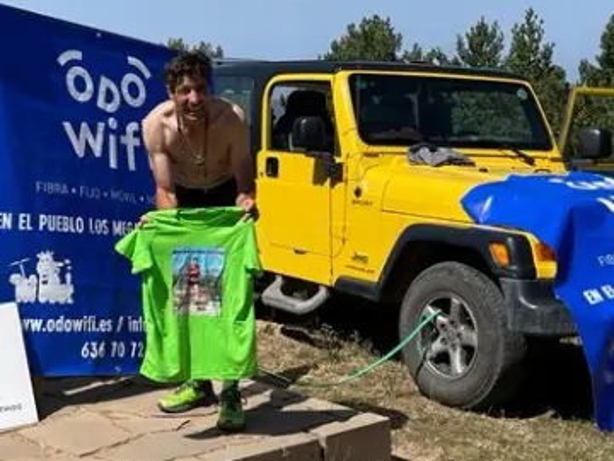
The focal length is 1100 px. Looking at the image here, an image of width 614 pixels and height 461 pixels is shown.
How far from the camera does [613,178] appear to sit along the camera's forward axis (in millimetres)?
6922

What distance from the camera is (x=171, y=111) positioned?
477 centimetres

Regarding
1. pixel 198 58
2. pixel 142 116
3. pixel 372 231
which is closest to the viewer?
pixel 198 58

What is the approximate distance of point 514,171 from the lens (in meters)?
6.64

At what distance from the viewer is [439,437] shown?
215 inches

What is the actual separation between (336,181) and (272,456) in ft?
8.35

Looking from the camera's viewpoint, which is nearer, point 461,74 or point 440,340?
point 440,340

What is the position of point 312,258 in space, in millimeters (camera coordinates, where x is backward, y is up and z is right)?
(-6974, -172, 26)

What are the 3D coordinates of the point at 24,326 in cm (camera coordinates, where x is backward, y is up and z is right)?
(-496, -45, -129)

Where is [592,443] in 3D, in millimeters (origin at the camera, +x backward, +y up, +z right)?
(-5497, -980, 1308)

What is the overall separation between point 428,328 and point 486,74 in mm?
2098

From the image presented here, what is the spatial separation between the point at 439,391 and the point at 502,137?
1978 millimetres

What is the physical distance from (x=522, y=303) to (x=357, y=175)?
1.44 metres

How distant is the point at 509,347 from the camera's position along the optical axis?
565 cm

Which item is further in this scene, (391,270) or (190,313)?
(391,270)

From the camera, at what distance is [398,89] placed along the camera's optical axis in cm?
705

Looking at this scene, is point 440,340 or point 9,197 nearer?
point 9,197

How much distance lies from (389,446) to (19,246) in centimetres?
188

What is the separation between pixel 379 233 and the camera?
21.1 feet

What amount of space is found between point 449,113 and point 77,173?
2.87 metres

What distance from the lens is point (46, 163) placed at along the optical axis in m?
4.99

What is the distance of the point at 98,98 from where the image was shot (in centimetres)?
525

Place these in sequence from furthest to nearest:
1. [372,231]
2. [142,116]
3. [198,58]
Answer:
[372,231] → [142,116] → [198,58]
